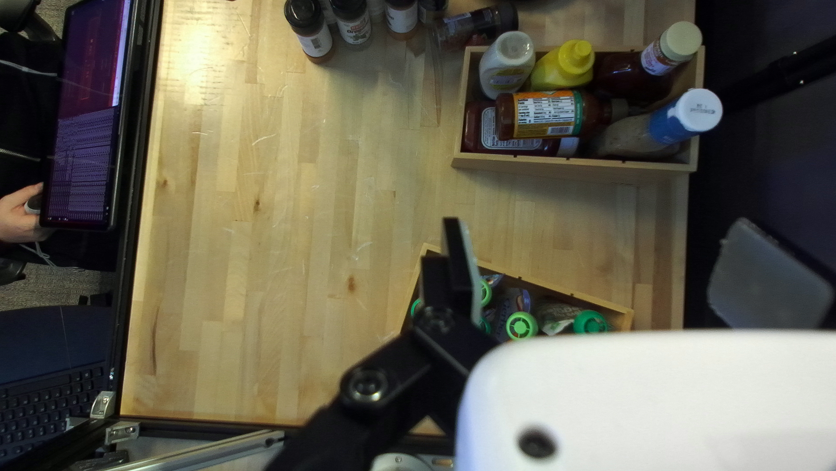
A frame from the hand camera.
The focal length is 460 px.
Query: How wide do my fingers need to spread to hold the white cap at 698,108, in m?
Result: From the image, the width of the white cap at 698,108 is estimated at 0.043 metres.
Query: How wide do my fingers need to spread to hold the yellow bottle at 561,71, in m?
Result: From the image, the width of the yellow bottle at 561,71 is estimated at 0.045 metres.
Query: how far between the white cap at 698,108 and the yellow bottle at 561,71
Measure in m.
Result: distance from the white cap at 698,108 to the yellow bottle at 561,71 is roughly 0.146 metres
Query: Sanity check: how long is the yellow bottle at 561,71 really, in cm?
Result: The longest side of the yellow bottle at 561,71 is approximately 6.6 centimetres.
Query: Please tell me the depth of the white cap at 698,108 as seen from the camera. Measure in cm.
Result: The white cap at 698,108 appears at a camera distance of 42.7 centimetres.
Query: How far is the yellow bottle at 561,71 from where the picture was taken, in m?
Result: The yellow bottle at 561,71 lies at roughly 0.512 metres from the camera.
